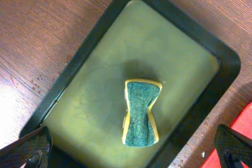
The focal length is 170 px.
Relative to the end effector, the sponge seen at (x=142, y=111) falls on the right.
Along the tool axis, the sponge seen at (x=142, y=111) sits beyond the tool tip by 11.2 cm.
